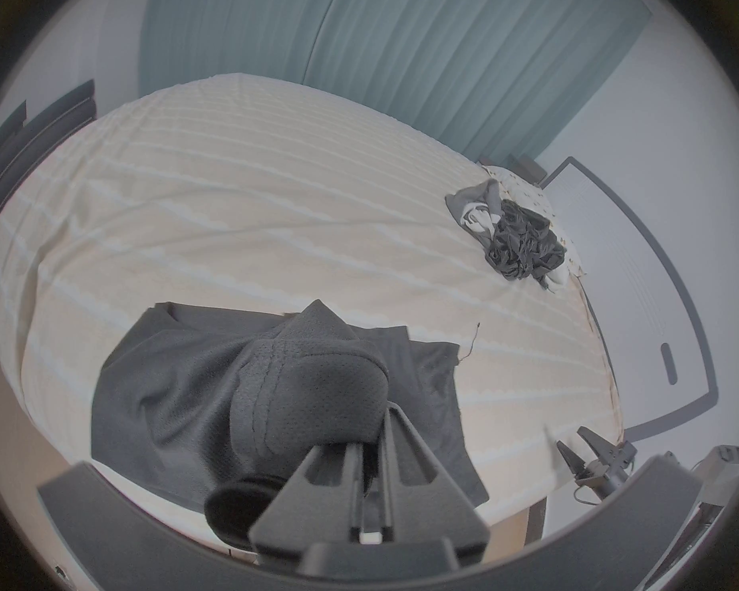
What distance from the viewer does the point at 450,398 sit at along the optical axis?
0.206m

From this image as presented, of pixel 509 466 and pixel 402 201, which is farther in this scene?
pixel 402 201

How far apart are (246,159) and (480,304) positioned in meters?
0.474

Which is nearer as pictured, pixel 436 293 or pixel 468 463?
pixel 468 463

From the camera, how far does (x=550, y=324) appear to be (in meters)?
0.420

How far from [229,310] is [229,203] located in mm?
161

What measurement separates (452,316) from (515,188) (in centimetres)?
100.8

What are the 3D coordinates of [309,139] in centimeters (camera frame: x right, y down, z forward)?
(-13.8, -35.9, 40.1)

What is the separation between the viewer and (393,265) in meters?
0.285

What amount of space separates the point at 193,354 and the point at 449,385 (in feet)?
0.806

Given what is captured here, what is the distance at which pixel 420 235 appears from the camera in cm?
35.0

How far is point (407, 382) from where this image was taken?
0.187 m

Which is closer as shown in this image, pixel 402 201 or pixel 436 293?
pixel 436 293

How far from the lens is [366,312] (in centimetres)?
23.0

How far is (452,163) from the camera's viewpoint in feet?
2.517

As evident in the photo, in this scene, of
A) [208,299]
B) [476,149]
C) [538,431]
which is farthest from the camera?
[476,149]

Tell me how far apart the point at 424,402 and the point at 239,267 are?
0.760 feet

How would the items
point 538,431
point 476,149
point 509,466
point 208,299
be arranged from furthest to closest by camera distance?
point 476,149
point 538,431
point 509,466
point 208,299

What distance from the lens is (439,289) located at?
0.298 metres

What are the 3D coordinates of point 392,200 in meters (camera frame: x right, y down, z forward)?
(0.043, -0.184, 0.380)

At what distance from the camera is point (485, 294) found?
1.138ft

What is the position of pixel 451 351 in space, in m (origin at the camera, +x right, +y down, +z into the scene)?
(0.099, 0.068, 0.236)

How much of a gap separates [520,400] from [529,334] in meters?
0.156
